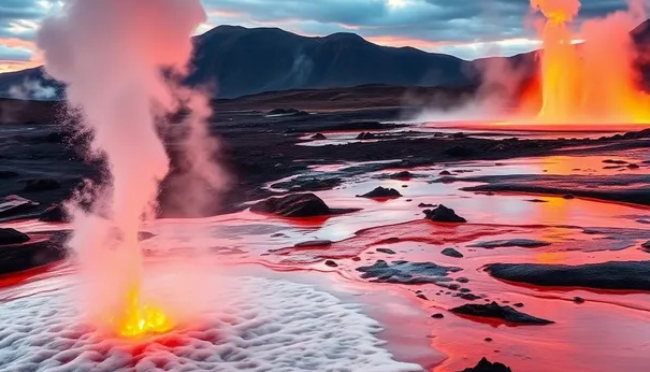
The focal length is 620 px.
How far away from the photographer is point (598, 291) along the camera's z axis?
8.44m

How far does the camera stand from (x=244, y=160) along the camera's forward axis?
1092 inches

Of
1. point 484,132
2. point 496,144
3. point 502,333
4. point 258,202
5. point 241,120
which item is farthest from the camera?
point 241,120

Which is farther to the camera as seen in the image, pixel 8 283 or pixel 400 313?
pixel 8 283

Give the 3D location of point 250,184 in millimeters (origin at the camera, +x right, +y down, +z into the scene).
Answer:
(-2550, -60, 21614)

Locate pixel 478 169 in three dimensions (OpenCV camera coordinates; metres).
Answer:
(5.67, -0.61, 22.51)

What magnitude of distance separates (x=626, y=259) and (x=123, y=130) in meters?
7.66

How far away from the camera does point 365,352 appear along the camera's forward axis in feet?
22.2

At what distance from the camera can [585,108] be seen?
4484 cm

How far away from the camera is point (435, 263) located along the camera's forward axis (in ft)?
33.1

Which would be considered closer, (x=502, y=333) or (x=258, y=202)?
(x=502, y=333)

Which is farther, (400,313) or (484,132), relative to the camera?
(484,132)

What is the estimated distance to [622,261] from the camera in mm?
9404

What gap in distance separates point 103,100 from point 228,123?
57943 mm

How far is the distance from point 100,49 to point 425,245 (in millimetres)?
6625

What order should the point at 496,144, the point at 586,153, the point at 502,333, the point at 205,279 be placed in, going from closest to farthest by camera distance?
1. the point at 502,333
2. the point at 205,279
3. the point at 586,153
4. the point at 496,144

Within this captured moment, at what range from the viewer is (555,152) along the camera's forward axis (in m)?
26.0

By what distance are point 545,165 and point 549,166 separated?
410mm

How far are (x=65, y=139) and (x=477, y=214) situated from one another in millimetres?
32041

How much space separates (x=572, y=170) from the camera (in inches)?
783

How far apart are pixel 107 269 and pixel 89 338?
2.67 m

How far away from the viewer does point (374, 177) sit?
22.1m

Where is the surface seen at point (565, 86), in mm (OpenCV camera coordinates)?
(17766, -7329, 44579)
